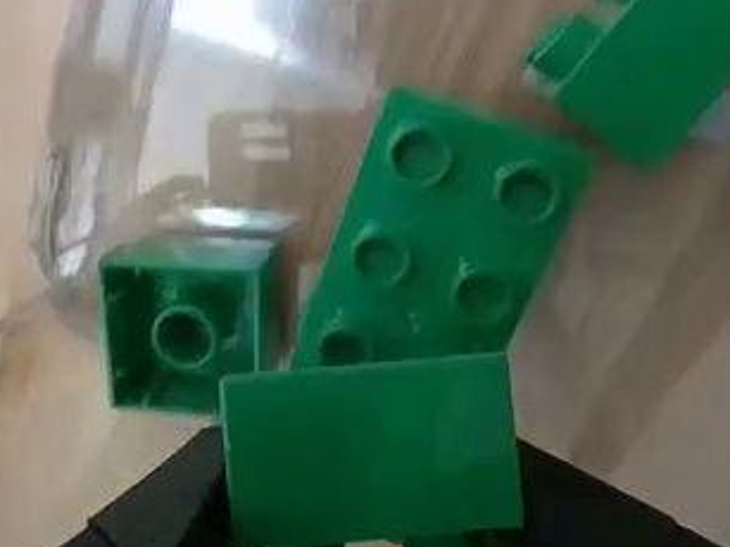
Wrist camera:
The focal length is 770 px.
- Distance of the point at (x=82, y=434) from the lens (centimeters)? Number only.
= 19.1
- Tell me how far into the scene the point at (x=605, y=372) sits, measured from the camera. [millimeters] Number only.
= 179
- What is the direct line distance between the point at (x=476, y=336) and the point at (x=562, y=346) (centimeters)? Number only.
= 5.8
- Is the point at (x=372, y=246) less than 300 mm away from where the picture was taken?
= yes
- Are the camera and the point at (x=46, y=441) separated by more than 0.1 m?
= yes
